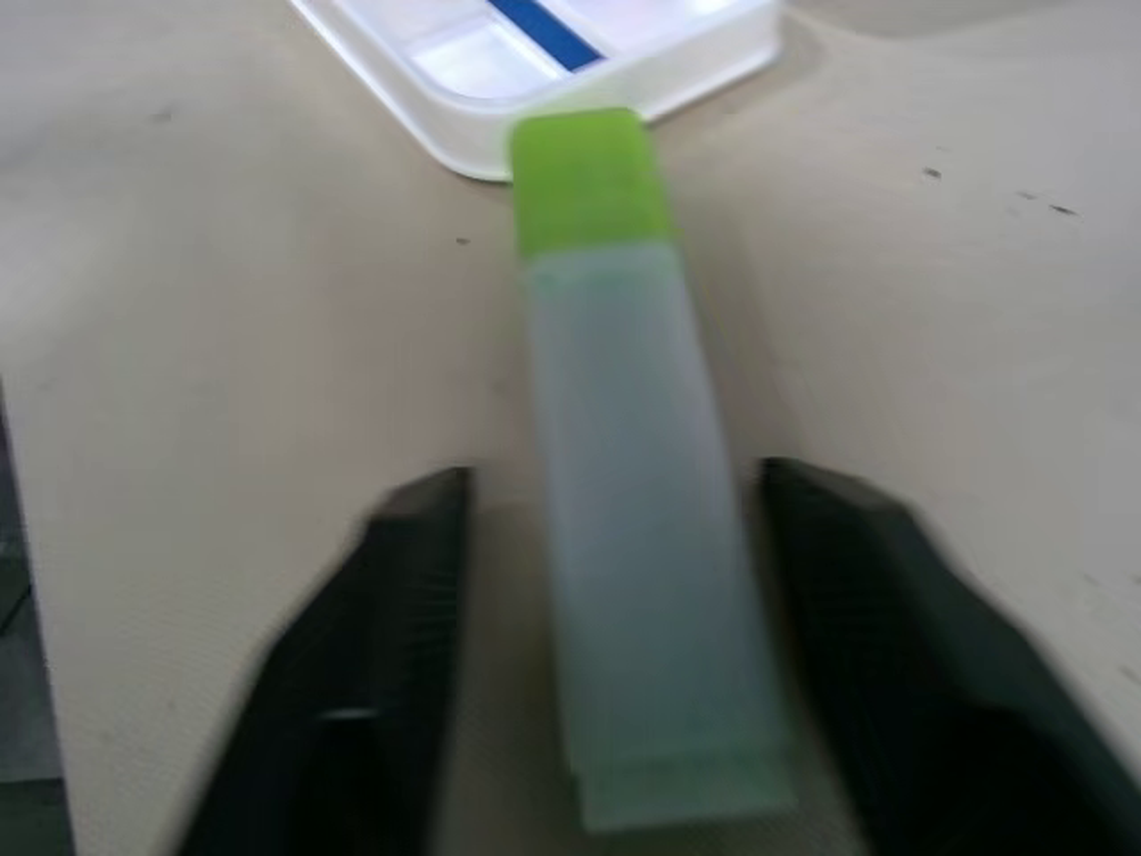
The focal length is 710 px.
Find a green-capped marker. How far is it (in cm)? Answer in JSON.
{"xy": [674, 726], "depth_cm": 7.5}
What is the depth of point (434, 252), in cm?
13.1
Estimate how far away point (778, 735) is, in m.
0.075
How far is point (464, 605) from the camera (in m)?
0.093
